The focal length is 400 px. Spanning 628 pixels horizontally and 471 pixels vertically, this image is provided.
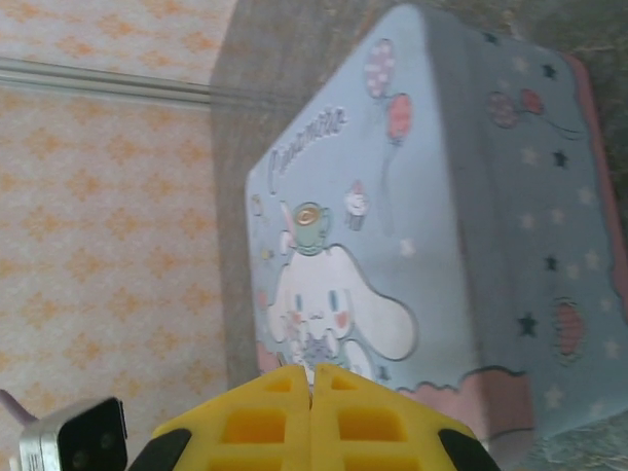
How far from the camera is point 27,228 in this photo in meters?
0.657

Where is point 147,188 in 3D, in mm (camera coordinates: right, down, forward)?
(-311, -88, 748)

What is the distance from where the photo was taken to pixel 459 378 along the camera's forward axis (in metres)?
0.096

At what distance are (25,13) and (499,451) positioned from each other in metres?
0.762

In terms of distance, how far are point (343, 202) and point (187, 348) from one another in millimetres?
663

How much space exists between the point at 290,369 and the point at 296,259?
0.330 ft

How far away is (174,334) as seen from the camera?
71.9 cm

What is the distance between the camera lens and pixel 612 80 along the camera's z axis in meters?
0.131

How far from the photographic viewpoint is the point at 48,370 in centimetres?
63.4

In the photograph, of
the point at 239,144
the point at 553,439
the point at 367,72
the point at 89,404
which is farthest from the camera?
the point at 239,144

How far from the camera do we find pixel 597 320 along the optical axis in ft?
0.373

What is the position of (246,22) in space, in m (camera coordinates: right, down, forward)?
(-0.089, -0.279, 0.520)

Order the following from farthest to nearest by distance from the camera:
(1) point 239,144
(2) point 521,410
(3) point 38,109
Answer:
(3) point 38,109 → (1) point 239,144 → (2) point 521,410

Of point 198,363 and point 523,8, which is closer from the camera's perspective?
point 523,8

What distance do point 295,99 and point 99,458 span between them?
31.0 cm

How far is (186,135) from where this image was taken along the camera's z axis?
0.795 m

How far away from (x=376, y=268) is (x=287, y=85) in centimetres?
31.1

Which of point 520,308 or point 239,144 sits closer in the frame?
point 520,308

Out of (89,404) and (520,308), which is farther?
(89,404)

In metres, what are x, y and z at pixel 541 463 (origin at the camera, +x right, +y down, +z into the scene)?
(0.090, 0.090, 0.158)

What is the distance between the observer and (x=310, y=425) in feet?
0.215

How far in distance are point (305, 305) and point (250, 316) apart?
14.38 inches

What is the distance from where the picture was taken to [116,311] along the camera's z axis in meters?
0.688
